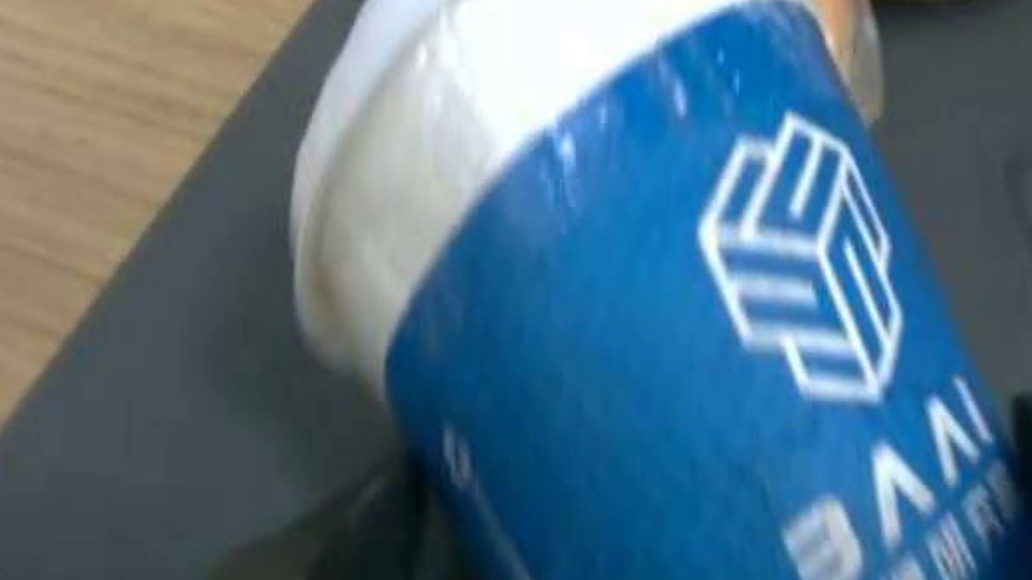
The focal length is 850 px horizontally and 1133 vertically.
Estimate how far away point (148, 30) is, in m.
0.196
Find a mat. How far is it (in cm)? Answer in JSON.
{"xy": [71, 528], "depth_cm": 13.8}
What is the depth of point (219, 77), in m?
0.194
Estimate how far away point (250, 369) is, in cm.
15.9
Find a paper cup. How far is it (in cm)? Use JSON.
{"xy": [732, 457], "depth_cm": 10.0}
